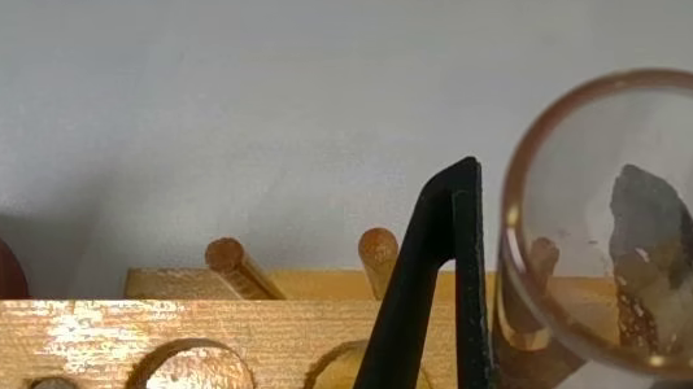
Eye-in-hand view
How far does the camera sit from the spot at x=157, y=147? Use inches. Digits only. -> 10.5
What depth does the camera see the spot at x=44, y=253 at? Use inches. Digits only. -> 10.2
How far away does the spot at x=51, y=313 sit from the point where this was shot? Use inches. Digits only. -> 6.1
